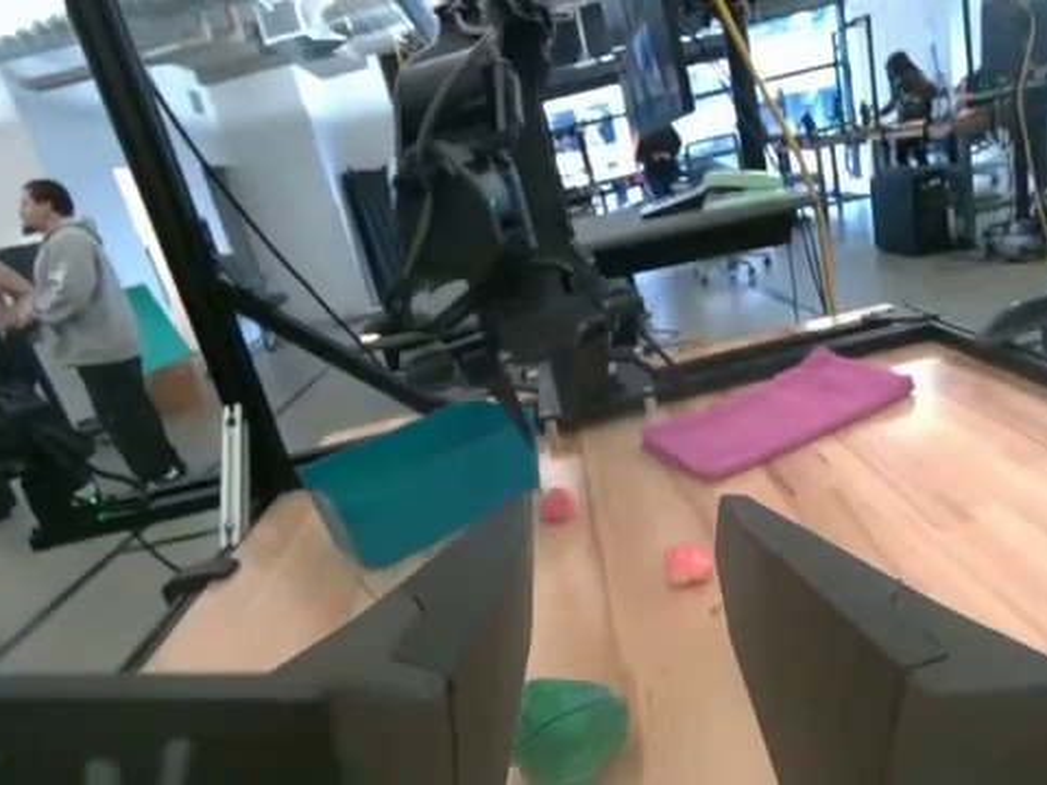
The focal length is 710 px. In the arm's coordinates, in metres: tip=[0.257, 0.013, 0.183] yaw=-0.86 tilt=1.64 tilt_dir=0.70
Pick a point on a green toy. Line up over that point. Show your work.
Green toy: pixel (570, 740)
Where the gripper would land: below the image
Offset right in the image ≈ -0.052 m
Offset up in the image ≈ 0.144 m
Image right, in the arm's axes = (cos(yaw), sin(yaw)) = (cos(-0.86), sin(-0.86)) = (0.652, -0.758)
Image up, in the arm's axes = (-sin(yaw), cos(yaw)) = (0.758, 0.652)
Move = offset right × image right + offset up × image up = -0.052 × (0.652, -0.758) + 0.144 × (0.758, 0.652) = (0.075, 0.133) m
Target = tip + move = (0.257, 0.013) + (0.075, 0.133) = (0.332, 0.146) m
Length of the move = √(0.075² + 0.133²) = 0.153 m
Lined up before the move (within 0.02 m)? 0.153 ≥ 0.02, so no
